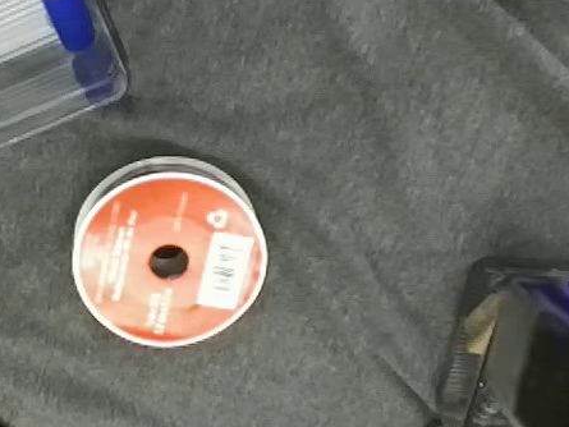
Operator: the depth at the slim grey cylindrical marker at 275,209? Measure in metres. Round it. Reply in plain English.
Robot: I don't see any slim grey cylindrical marker in this image.
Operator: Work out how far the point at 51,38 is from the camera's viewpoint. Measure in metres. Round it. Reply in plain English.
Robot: From the lens, the point at 51,38 is about 0.44 meters away.
